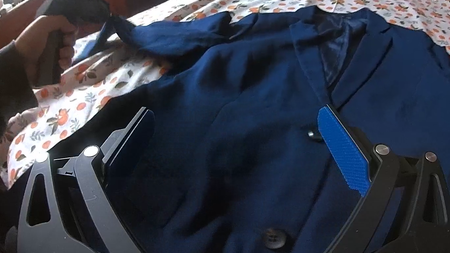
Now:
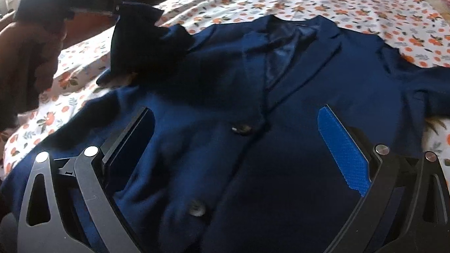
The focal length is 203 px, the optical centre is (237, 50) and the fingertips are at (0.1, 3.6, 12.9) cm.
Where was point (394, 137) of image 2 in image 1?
out of view
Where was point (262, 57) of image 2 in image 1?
[316, 50]
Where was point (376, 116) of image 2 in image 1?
[440, 115]
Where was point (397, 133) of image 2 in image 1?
out of view
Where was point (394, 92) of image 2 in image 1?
out of view
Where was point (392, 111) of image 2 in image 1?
out of view
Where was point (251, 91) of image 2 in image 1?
[312, 87]
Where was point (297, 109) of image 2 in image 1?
[365, 108]
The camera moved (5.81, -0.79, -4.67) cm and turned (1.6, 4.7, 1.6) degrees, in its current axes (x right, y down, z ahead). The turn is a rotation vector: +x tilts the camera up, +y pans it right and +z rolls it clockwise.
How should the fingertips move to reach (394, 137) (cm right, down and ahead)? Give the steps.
In image 1: out of view, so can't triangulate
Depth ~ 15.9 cm
Right of the camera ~ 17.4 cm
Down from the camera ~ 9.7 cm
Offset = (right, down, depth) - fingertips = (17.4, 9.7, 15.9) - (0.1, 3.6, 12.9) = (17.3, 6.1, 3.0) cm
Would closing now pinch that exact spot? no
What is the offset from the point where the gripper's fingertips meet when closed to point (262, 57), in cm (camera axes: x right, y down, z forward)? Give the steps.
In image 1: (316, 50)
Lens distortion: too large to triangulate
Depth ~ 38.1 cm
Right of the camera = (x - centre x) * depth / focal length = (262 - 237) * 38.1 / 203 = 4.7 cm
Down from the camera = (y - centre y) * depth / focal length = (57 - 50) * 38.1 / 203 = 1.3 cm
Offset = (right, down, depth) - fingertips = (4.7, 1.3, 38.1) - (0.1, 3.6, 12.9) = (4.6, -2.3, 25.2) cm
Would closing now pinch that exact spot? no
